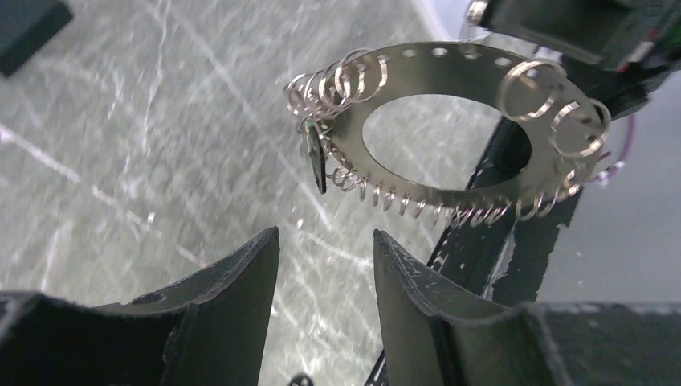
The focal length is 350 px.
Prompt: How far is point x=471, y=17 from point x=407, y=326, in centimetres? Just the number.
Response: 10.1

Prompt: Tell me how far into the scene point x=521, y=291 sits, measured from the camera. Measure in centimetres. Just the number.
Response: 36.5

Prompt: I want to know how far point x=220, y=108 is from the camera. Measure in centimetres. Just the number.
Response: 38.0

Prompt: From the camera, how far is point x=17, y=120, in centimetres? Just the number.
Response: 33.8

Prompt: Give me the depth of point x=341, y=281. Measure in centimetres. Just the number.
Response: 34.2

